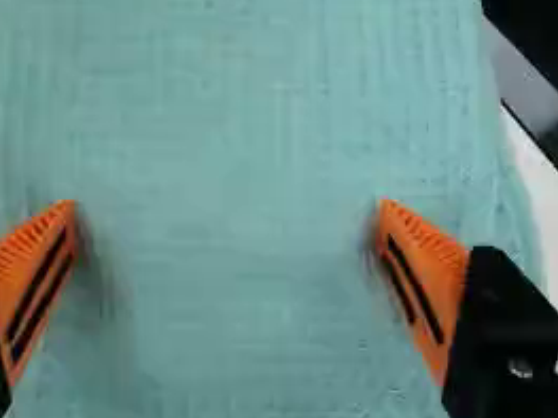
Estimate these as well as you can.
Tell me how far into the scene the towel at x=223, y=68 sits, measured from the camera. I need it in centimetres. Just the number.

19.7

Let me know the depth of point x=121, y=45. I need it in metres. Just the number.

0.194

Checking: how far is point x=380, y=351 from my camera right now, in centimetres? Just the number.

19.3

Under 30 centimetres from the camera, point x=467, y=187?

Yes.

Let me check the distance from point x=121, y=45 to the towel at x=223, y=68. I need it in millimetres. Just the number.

43

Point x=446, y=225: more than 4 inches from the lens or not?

Yes.

